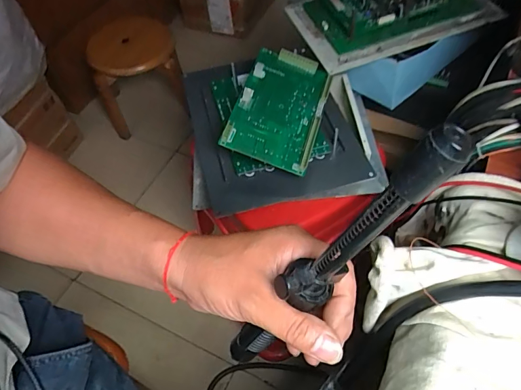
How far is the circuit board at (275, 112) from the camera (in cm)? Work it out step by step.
Opposite edges: (301, 55), (259, 161)
Real span: about 16.2 cm
Span in pixels = sqrt((301 - 259)^2 + (161 - 55)^2) = 114 px
Focal length: about 400 px
Distance = focal length * real span / span in pixels = 400 * 16.2 / 114 = 56.8 cm
